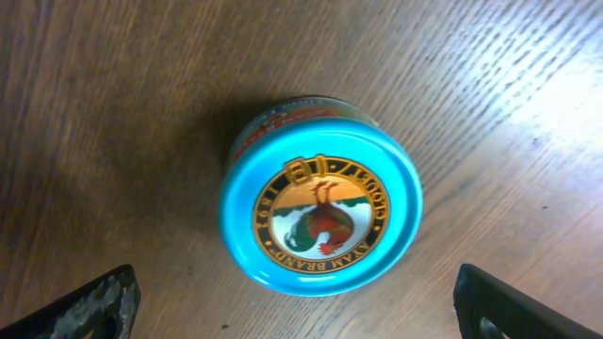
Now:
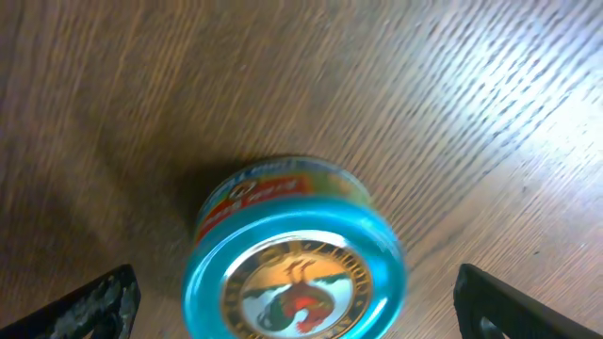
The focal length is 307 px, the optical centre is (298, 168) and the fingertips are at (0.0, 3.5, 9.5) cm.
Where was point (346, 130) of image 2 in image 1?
[368, 74]
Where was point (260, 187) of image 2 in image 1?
[291, 115]
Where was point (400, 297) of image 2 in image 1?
[414, 224]
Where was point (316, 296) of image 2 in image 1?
[338, 218]
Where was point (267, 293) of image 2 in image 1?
[294, 212]
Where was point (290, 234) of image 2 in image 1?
[319, 153]
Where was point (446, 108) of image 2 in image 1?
[462, 56]
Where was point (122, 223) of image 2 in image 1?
[162, 157]
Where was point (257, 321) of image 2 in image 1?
[284, 240]
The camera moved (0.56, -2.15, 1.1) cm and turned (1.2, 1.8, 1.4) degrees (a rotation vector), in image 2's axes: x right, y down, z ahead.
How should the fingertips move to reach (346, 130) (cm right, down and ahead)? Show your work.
Same point in image 1: (368, 74)
Lens distortion: small
With the camera's turn undone = (368, 74) rotated by (-1.2, -1.8, -1.4) degrees = (355, 80)
Disparity in y = 80 - 130 = -50 px
Pixels from centre = 80 - 168 = -88 px
Depth = (focal length * move down - pixels from centre * move ahead) / disparity = (307 * (-2.15) - (-88) * 1.1) / (-50) = (-660.05 - (-96.8)) / (-50) = -563.25 / (-50) = 11.3 cm
Right of the camera = (x - centre x) * depth / focal length = (346 - 298) * 11.3 / 307 = 1.8 cm
Down from the camera = (y - centre y) * depth / focal length = (130 - 168) * 11.3 / 307 = -1.4 cm
Offset = (right, down, depth) - fingertips = (1.8, -1.4, 11.3) - (0.0, 3.5, 9.5) = (1.8, -4.9, 1.8) cm
Between the fingers? no
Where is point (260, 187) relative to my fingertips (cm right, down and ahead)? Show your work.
Same point in image 1: (291, 115)
Lens distortion: small
With the camera's turn undone = (291, 115) rotated by (-1.2, -1.8, -1.4) degrees = (280, 122)
Disparity in y = 122 - 187 = -65 px
Pixels from centre = 122 - 168 = -46 px
Depth = (focal length * move down - pixels from centre * move ahead) / disparity = (307 * (-2.15) - (-46) * 1.1) / (-65) = (-660.05 - (-50.6)) / (-65) = -609.45 / (-65) = 9.4 cm
Right of the camera = (x - centre x) * depth / focal length = (260 - 298) * 9.4 / 307 = -1.2 cm
Down from the camera = (y - centre y) * depth / focal length = (187 - 168) * 9.4 / 307 = 0.6 cm
Offset = (right, down, depth) - fingertips = (-1.2, 0.6, 9.4) - (0.0, 3.5, 9.5) = (-1.2, -2.9, -0.1) cm
Between the fingers? no
